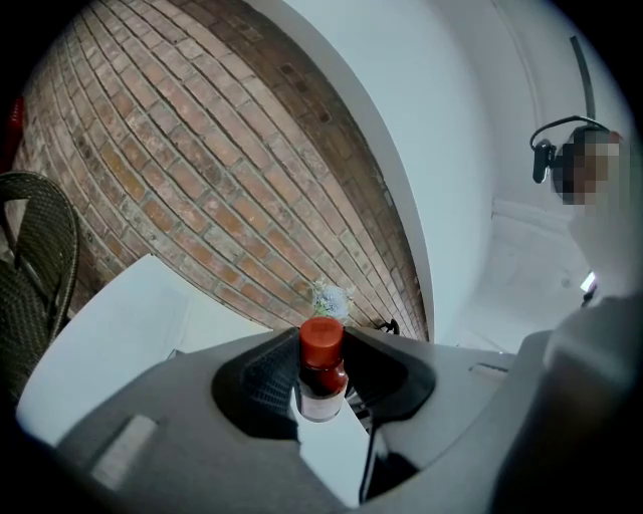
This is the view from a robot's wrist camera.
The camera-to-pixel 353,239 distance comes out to 56.1 cm.
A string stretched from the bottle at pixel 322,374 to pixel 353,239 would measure 50.7 cm.
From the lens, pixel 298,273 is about 50.8 cm away.
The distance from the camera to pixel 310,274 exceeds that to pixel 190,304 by 29.7 cm.
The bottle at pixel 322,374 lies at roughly 8.9 cm from the camera.
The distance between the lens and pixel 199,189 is 30.3 cm.
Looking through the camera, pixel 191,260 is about 34.6 cm away.
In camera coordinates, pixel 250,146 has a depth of 32.1 cm.
